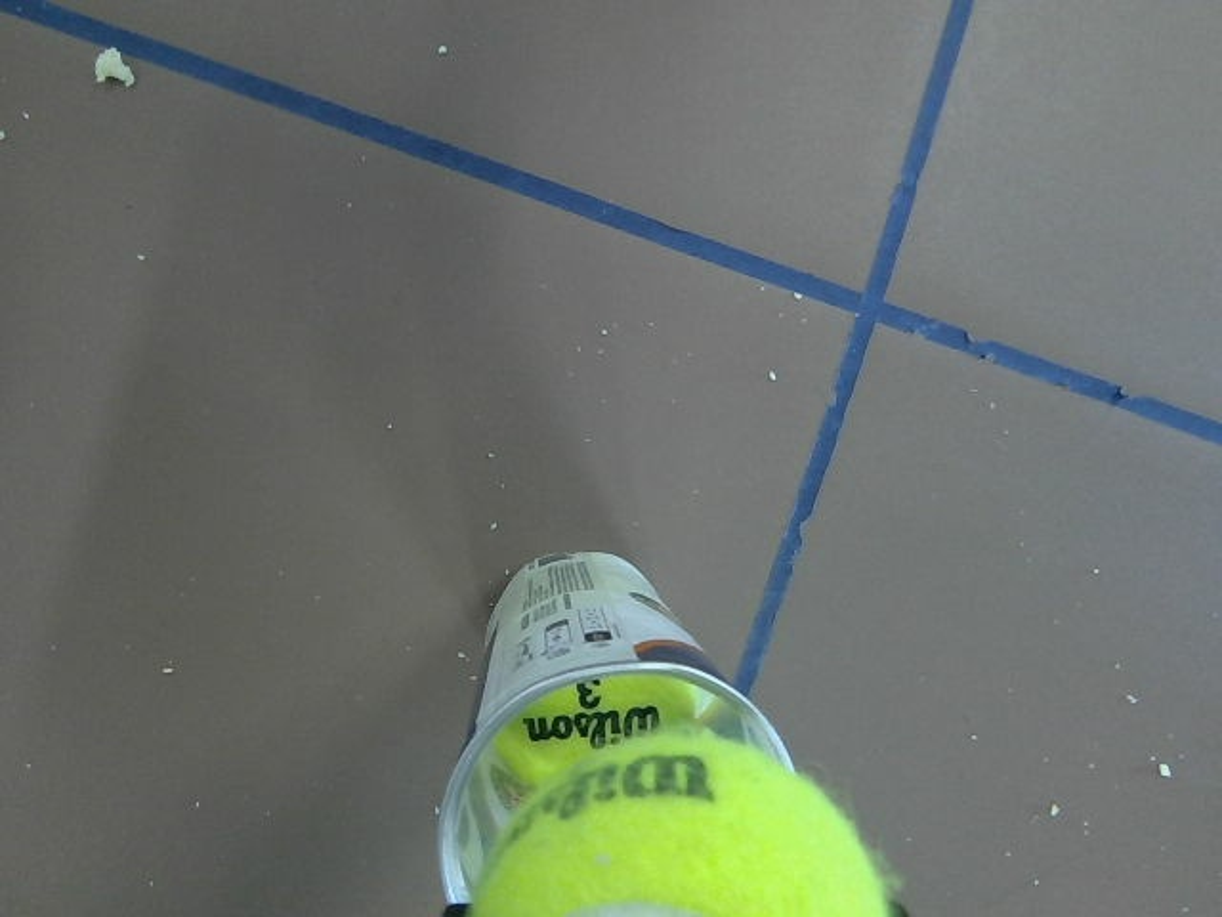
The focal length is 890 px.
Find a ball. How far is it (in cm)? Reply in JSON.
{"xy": [673, 822], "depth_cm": 13.4}
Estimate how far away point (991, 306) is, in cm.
40.9
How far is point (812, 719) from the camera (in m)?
0.410
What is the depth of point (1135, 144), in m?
0.412
